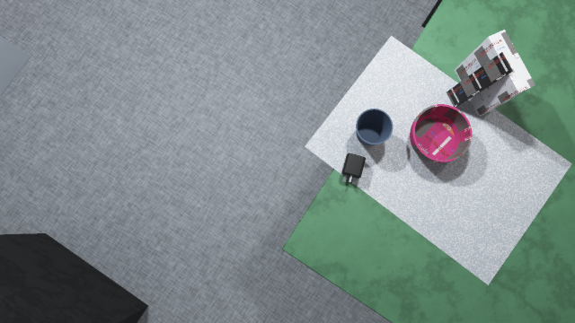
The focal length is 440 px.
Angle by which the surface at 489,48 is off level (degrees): 89
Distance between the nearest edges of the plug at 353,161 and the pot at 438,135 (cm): 11.1
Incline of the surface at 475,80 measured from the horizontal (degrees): 78
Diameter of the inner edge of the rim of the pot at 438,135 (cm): 12.4
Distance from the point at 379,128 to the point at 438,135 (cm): 14.3
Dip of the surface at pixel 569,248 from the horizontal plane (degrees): 0
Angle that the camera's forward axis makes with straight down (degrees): 8
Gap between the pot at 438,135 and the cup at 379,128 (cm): 4.7
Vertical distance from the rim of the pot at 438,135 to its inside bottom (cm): 6.4
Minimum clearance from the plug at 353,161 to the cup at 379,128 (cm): 3.0
